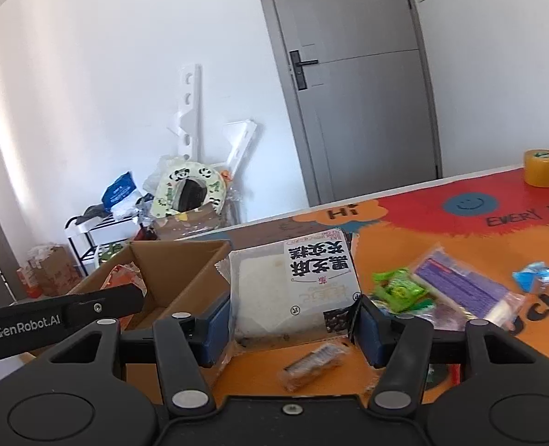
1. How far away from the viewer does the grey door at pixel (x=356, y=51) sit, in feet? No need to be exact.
6 feet.
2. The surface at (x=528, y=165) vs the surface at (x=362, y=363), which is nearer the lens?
The surface at (x=362, y=363).
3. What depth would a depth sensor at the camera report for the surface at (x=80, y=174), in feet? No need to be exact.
7 feet.
